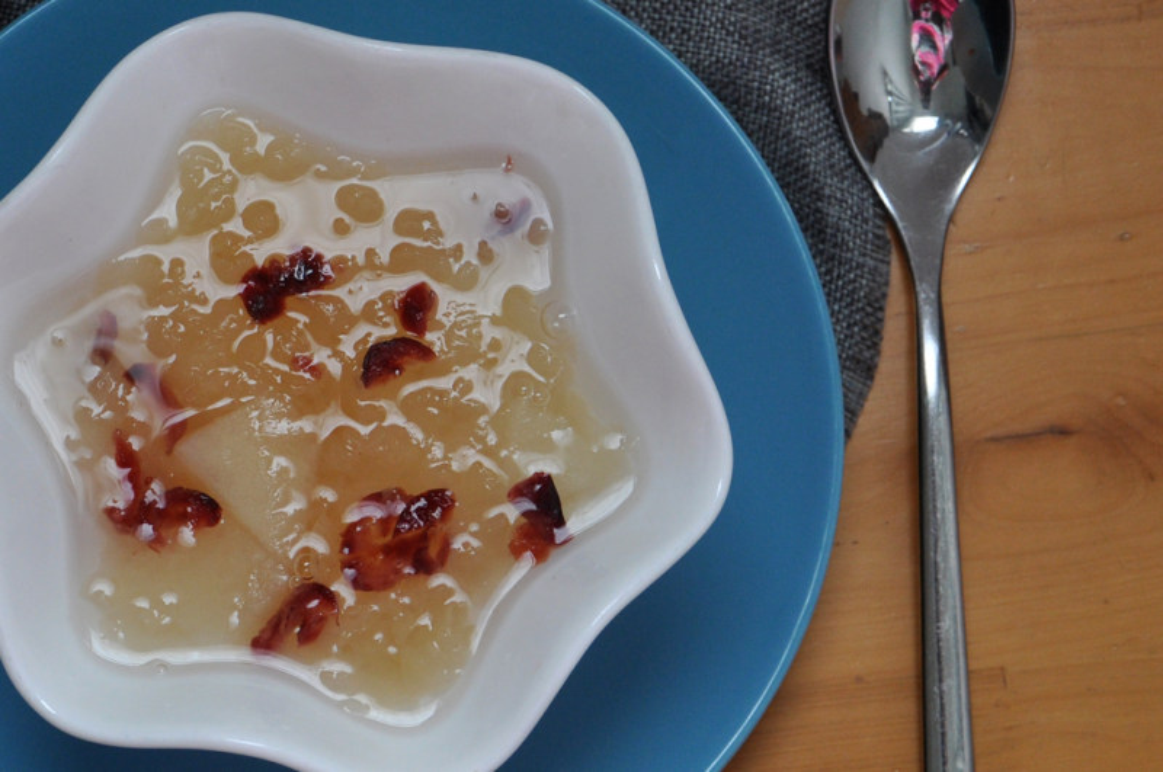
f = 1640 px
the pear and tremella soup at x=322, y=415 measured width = 10.8 centimetres
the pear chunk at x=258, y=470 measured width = 2.7 centimetres
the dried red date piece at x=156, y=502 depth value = 30.7 centimetres
